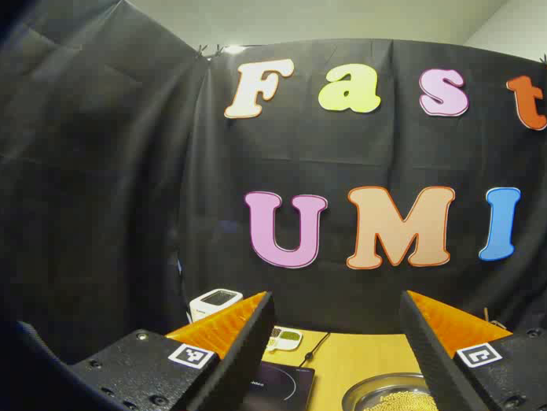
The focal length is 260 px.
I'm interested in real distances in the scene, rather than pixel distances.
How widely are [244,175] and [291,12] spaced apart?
1738mm

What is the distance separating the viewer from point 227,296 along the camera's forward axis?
0.85 meters

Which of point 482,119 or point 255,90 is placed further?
point 255,90

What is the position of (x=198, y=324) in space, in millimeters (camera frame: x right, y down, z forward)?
(-41, 67, 109)

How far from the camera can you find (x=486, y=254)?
598 mm

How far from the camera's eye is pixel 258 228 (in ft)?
2.88

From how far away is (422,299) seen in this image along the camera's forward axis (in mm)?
118

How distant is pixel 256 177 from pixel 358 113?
0.43 metres

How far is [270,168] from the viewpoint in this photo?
854 mm

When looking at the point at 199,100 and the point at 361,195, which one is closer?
the point at 361,195

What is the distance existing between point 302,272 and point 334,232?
198 mm

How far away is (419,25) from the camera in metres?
1.27

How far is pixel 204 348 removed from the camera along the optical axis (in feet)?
0.29

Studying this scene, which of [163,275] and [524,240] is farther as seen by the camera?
[163,275]

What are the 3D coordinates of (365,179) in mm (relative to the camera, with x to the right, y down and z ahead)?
(277, -87, 722)

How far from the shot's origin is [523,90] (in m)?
0.48

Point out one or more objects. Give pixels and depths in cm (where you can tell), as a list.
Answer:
- white box-shaped appliance [214,303]: 77.6 cm
- induction cooktop [274,397]
- pot [394,405]
- table [345,366]: 58.7 cm

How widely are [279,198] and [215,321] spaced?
733 mm
